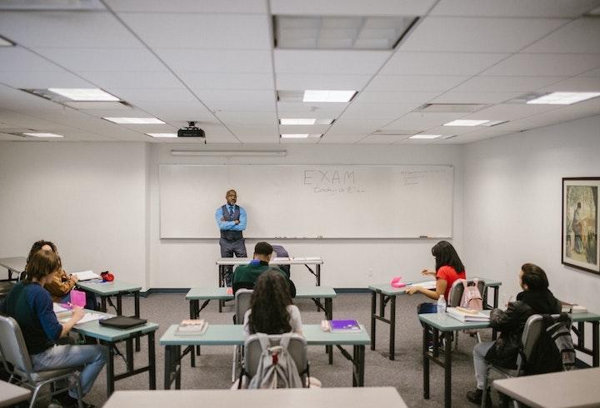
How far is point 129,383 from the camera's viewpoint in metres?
4.03

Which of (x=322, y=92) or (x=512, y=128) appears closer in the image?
(x=322, y=92)

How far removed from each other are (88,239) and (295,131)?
4265 mm

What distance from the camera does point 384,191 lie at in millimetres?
7824

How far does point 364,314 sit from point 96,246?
15.6ft

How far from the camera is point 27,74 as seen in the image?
9.88 feet

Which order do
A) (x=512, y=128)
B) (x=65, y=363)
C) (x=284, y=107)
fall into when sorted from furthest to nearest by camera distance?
1. (x=512, y=128)
2. (x=284, y=107)
3. (x=65, y=363)

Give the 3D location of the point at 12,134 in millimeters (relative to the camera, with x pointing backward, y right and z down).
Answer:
(-6465, -4325, -1045)

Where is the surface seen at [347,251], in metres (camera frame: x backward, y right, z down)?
(-7.84, 0.87, 0.86)

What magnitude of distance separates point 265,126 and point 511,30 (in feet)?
11.9

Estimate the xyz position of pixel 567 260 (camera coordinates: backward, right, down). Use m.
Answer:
(-4.91, 3.05, 0.64)

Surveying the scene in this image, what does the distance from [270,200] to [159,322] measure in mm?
2834

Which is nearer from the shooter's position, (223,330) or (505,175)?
(223,330)

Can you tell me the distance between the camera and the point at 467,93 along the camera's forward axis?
353cm

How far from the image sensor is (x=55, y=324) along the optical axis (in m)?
3.11

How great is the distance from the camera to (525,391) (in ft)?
6.77

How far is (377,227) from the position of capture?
7844 millimetres

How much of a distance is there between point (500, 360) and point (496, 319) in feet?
1.07

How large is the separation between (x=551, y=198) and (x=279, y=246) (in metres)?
3.98

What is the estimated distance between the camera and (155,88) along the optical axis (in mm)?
3395

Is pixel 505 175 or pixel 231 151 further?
pixel 231 151

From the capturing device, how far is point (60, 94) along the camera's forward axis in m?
3.73

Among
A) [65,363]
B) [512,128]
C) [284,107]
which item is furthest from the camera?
[512,128]
